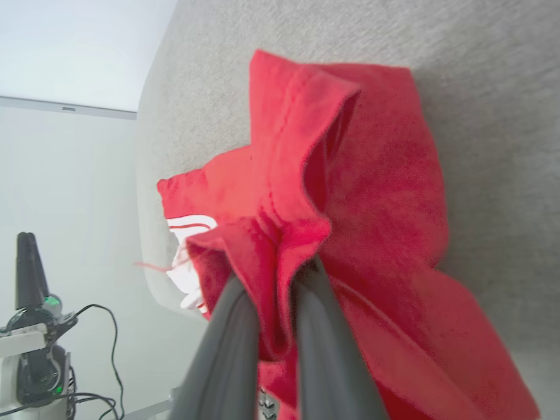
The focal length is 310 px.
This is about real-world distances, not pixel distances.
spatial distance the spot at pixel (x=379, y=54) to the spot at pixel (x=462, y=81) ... 5.0 centimeters
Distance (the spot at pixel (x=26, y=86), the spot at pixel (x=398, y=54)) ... 114.6 centimeters
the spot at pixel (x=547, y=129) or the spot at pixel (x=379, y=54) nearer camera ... the spot at pixel (x=547, y=129)
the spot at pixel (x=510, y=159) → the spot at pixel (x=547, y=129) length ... 1.6 centimeters
